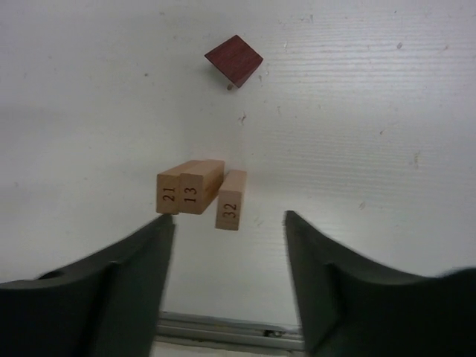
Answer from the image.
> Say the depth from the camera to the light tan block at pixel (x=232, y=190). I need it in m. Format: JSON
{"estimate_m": 0.179}
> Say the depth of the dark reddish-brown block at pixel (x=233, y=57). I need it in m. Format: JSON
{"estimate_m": 0.214}
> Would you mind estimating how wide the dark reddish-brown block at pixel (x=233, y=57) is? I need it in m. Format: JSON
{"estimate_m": 0.031}
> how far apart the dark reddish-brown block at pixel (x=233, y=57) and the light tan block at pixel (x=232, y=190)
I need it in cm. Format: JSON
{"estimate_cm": 10.2}
